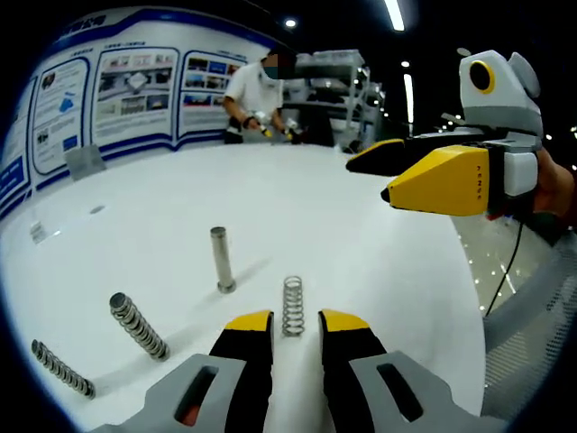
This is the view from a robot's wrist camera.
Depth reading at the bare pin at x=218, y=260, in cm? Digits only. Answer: 13.5
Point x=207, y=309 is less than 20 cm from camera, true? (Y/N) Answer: Y
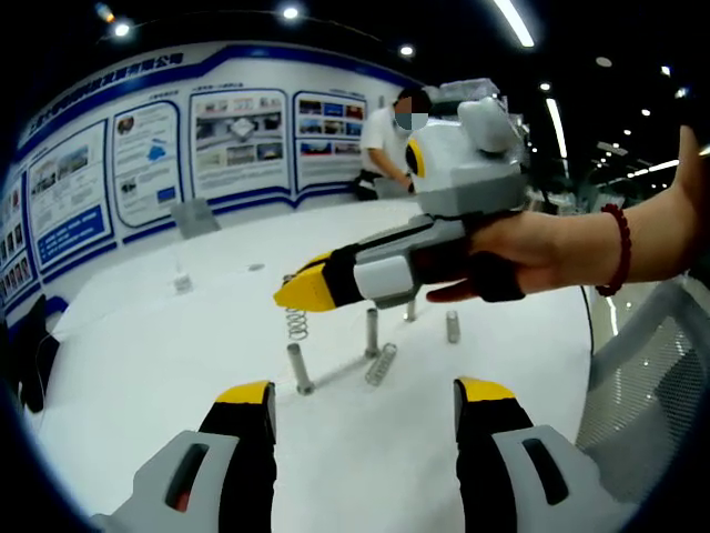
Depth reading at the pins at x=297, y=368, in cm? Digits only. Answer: 18.7
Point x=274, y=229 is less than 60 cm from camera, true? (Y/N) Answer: N
